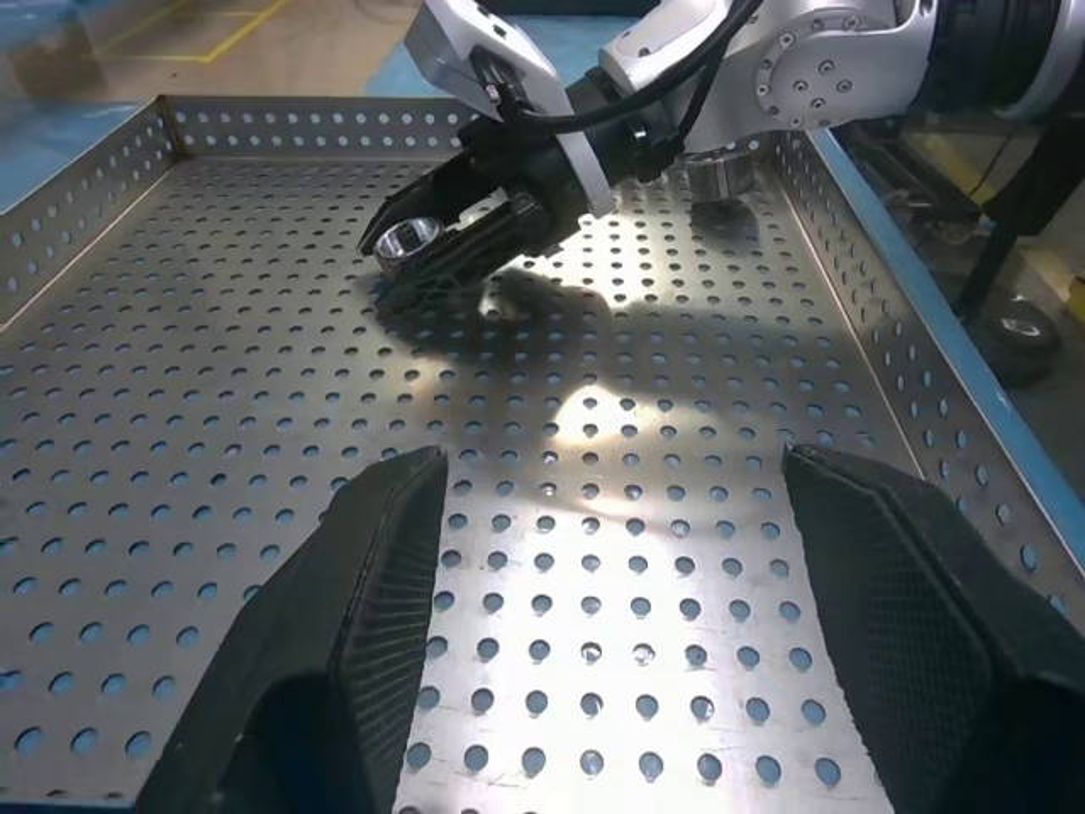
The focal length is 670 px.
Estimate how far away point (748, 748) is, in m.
0.170
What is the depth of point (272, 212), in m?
0.386
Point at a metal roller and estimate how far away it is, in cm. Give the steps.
Position in the image: (402, 238)
Edge pixels: (379, 262), (430, 218)
Size in pixels = √((430 - 379)² + (262 - 218)²) = 67 px
Actual size ≈ 3.2 cm
Distance from the camera = focal length · actual size / size in pixels = 670 · 3.2 / 67 = 32.0 cm
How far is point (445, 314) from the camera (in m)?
0.312
